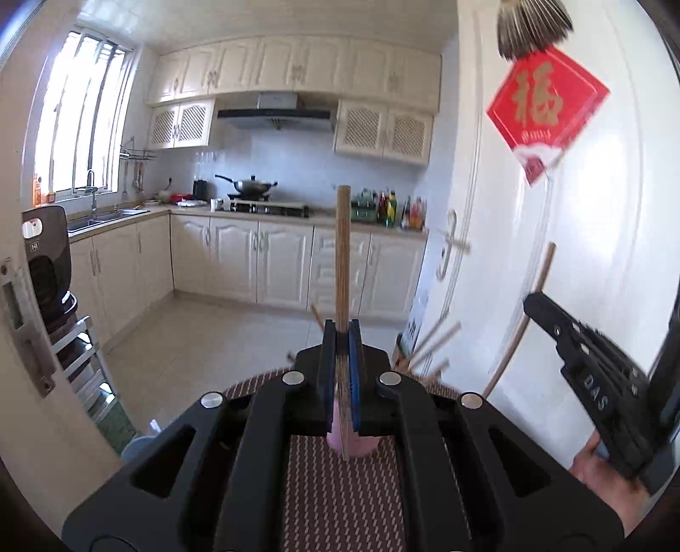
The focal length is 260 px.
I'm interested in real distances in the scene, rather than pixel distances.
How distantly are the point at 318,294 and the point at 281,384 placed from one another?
187.4cm

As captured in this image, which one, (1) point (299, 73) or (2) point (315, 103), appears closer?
(1) point (299, 73)

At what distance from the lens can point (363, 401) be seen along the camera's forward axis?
0.242 ft

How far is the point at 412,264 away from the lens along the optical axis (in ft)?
6.069

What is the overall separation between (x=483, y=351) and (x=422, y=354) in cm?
37.1

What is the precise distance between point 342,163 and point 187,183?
4.942 ft

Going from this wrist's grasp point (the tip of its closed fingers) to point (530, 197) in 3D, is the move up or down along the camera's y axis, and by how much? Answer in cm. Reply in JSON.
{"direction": "up", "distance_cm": 18.3}

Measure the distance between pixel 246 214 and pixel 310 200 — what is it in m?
0.635

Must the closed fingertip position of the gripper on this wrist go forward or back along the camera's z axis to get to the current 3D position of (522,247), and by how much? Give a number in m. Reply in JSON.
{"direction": "forward", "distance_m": 0.371}

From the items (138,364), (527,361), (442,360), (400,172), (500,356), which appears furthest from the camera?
(400,172)

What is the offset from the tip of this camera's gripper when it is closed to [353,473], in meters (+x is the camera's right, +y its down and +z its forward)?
(0.016, 0.256, 0.146)

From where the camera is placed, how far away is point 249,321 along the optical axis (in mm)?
1809

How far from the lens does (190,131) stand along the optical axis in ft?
5.882

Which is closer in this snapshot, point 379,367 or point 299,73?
point 379,367

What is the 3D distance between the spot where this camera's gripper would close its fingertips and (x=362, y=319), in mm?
1915

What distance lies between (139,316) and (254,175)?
150.6 cm

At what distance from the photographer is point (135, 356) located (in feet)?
3.732

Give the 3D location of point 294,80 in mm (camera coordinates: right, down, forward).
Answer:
(-350, -1356, 1602)

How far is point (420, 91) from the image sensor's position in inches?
64.04

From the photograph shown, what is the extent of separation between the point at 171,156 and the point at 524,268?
284.9 cm

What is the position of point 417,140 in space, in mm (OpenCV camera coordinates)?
(588, -949, 1837)

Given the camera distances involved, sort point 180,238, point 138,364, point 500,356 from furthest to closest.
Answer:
1. point 180,238
2. point 138,364
3. point 500,356

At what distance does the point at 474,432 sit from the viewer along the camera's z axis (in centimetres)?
5.4

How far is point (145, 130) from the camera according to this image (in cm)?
171.0

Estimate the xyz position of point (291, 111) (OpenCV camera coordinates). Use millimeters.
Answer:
(-361, -1083, 1641)

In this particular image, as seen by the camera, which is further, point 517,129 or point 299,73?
point 299,73

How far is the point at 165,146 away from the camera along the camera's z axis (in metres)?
1.828
